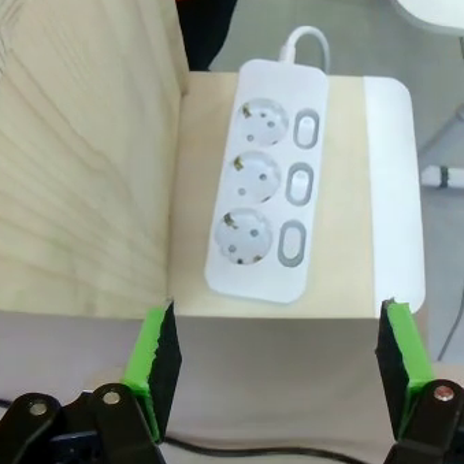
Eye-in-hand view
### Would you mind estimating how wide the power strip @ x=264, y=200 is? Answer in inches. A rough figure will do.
3

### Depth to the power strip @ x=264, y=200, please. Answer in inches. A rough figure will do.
13

